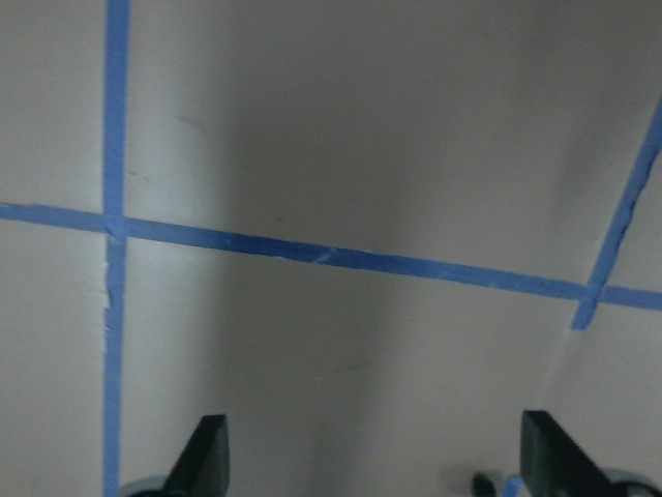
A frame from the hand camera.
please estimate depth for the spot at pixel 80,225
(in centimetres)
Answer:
23.6 centimetres
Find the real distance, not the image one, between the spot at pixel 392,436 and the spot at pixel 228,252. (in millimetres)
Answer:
143 millimetres
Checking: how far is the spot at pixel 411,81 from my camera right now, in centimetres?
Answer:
21.3 centimetres
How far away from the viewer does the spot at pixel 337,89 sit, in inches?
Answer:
8.4 inches
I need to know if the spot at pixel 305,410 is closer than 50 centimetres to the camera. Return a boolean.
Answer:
True
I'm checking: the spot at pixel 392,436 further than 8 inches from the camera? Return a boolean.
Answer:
True
